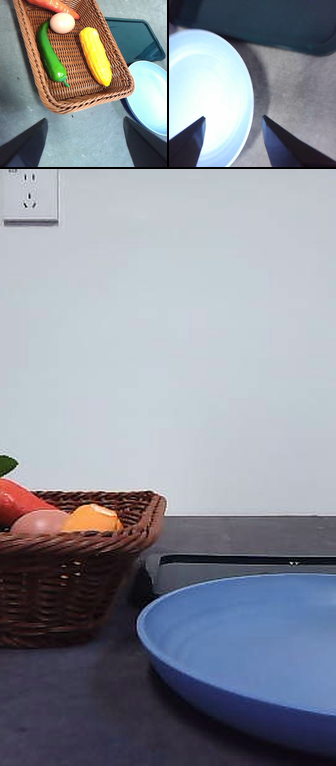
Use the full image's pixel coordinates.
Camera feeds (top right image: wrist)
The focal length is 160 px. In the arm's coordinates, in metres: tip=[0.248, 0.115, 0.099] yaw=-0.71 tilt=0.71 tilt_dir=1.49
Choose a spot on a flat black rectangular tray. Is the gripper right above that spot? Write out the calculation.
Flat black rectangular tray: pixel (258, 21)
Going straight down, the gripper lands at: (254, 118)
Error right in the image ≈ 0.000 m
Error up in the image ≈ 0.125 m
Image right, in the arm's axes = (cos(yaw), sin(yaw)) = (cos(-0.71), sin(-0.71)) = (0.758, -0.652)
Image up, in the arm's axes = (-sin(yaw), cos(yaw)) = (0.652, 0.758)
Move = error right · image right + error up · image up = 0.000 · (0.758, -0.652) + 0.125 · (0.652, 0.758) = (0.082, 0.095) m
Goal = tip + move = (0.248, 0.115) + (0.082, 0.095) = (0.330, 0.210) m
Length of the move = √(0.082² + 0.095²) = 0.125 m
Lined up (within 0.02 m)? 0.125 ≥ 0.02, so no
